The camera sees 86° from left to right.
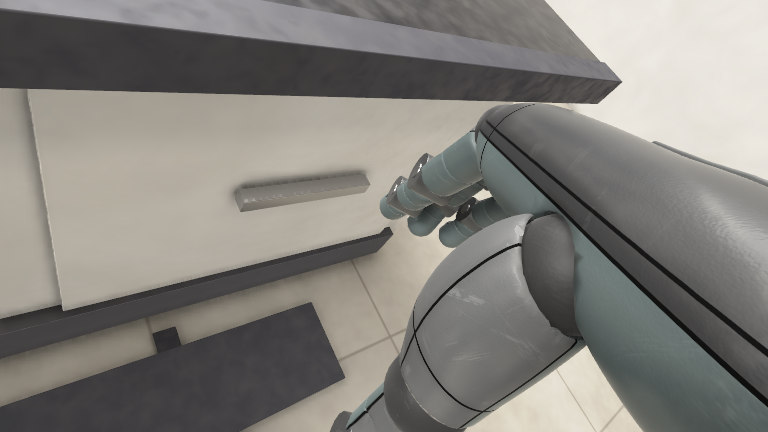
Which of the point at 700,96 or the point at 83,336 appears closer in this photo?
the point at 83,336

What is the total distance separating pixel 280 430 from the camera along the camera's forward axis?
98.2 centimetres

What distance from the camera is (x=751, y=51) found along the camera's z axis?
2.36 metres

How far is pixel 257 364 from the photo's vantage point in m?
1.03

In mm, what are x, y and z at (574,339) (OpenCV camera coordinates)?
(39, 25, 86)

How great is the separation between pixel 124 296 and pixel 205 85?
679mm

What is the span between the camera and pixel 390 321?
1301 mm

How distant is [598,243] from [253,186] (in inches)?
28.58

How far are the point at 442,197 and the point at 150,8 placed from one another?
28.2 centimetres

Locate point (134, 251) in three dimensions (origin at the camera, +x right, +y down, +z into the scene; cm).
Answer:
(-44.3, 6.3, 74.0)

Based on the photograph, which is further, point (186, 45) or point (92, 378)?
point (92, 378)

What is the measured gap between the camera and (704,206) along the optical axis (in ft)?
0.21

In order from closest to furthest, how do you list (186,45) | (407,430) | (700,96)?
(407,430) → (186,45) → (700,96)

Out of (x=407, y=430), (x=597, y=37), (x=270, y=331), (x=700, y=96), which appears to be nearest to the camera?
(x=407, y=430)

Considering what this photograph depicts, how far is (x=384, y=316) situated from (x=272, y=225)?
0.55m

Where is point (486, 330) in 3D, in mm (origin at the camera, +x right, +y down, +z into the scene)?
(22, 24, 88)

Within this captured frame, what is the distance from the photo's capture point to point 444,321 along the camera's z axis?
9.5 cm

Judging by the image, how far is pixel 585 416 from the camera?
147.3 cm

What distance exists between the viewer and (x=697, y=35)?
8.283 ft

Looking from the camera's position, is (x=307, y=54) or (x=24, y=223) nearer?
(x=307, y=54)

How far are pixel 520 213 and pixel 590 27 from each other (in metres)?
3.47

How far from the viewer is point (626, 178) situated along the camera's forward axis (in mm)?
78

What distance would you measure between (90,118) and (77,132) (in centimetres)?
2.6
